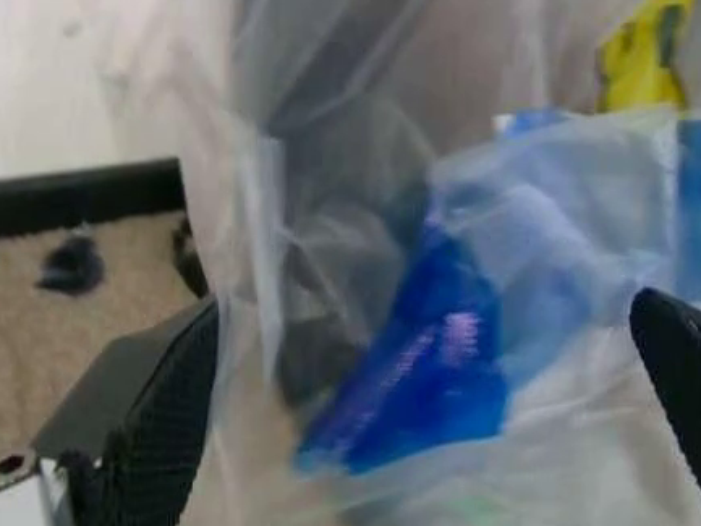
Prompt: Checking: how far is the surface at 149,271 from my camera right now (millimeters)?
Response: 529

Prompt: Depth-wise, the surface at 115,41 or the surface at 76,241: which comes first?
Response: surface at 115,41

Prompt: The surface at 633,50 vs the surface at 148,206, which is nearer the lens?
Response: surface at 633,50

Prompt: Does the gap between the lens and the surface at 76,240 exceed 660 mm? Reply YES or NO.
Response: NO

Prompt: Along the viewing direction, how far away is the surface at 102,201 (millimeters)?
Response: 524

